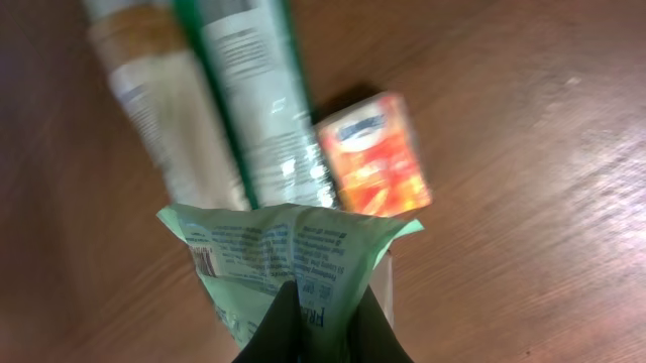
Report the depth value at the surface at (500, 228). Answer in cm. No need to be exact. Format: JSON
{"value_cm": 23}

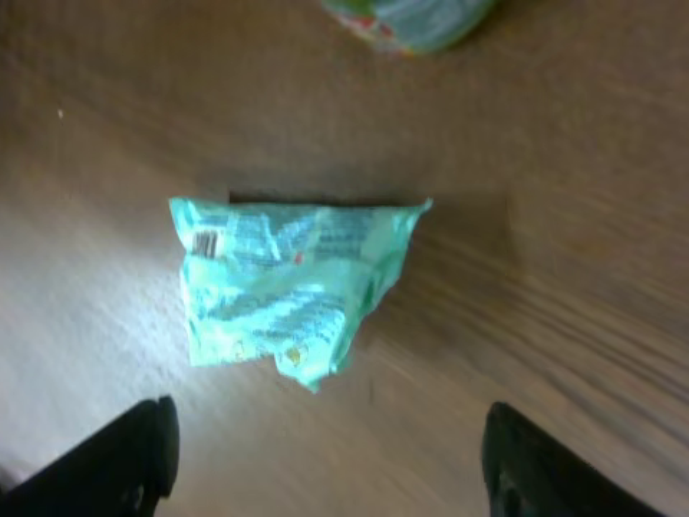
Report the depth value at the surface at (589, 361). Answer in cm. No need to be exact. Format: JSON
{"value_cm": 16}

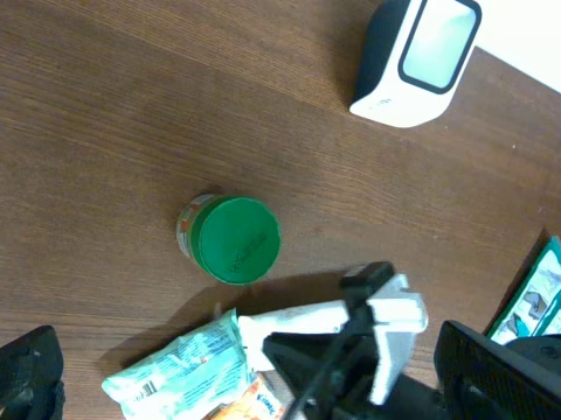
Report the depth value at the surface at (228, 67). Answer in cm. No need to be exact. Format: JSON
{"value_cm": 36}

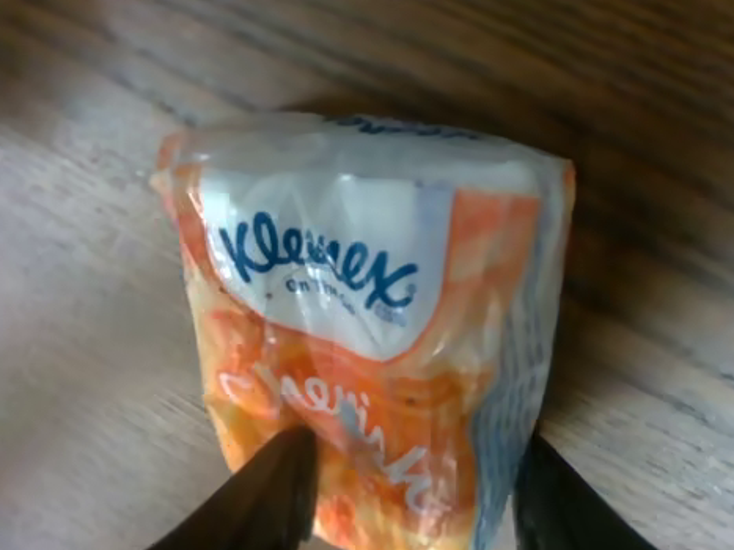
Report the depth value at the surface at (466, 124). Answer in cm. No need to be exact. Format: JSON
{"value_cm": 7}

